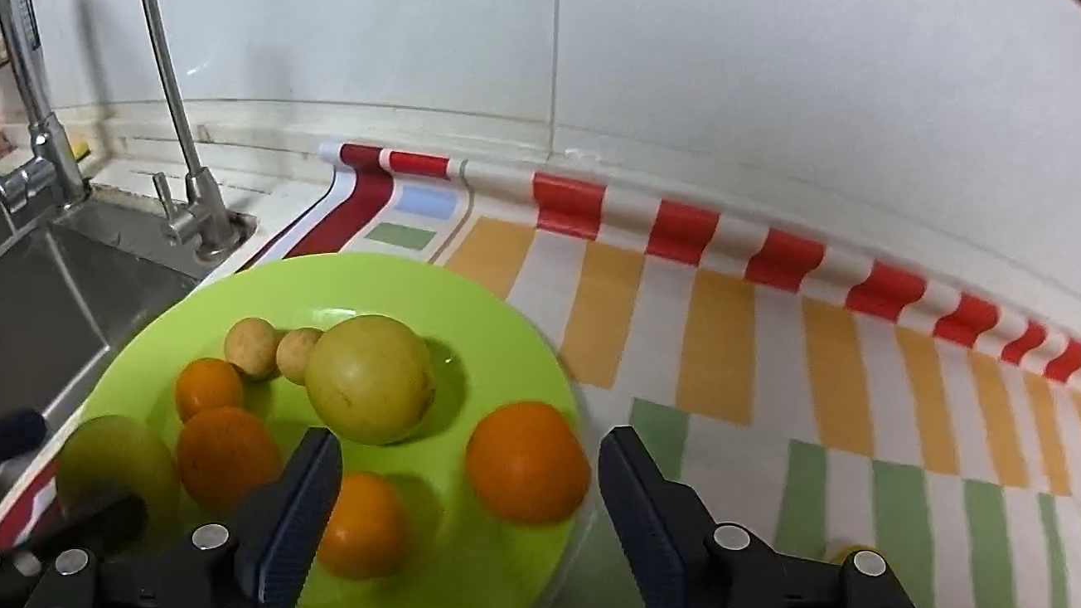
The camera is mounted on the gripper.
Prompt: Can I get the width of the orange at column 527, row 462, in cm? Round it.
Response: about 4 centimeters

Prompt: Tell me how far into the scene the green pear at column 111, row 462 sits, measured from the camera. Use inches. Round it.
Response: about 5 inches

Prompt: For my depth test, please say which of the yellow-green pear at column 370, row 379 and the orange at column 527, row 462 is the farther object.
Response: the yellow-green pear

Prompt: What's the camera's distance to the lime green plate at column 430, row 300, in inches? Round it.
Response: about 10 inches

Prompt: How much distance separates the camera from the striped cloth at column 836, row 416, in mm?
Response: about 198 millimeters

